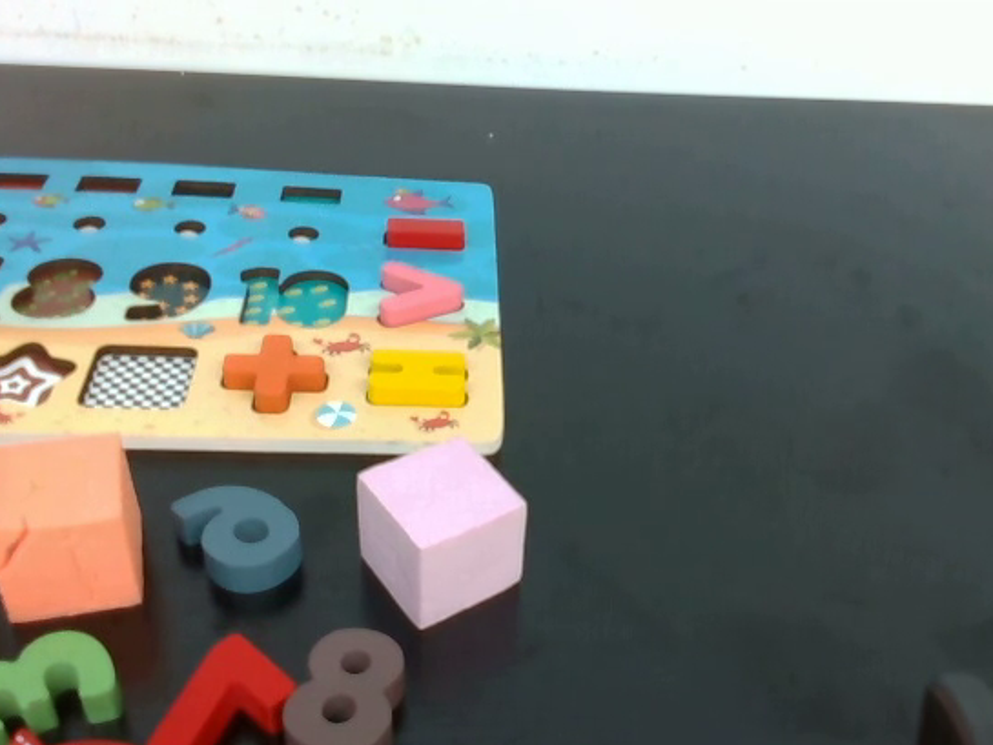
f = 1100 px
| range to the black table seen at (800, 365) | 14.6 in. |
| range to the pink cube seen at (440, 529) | 10.2 in. |
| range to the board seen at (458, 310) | 14.5 in. |
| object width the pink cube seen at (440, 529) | 1.7 in. |
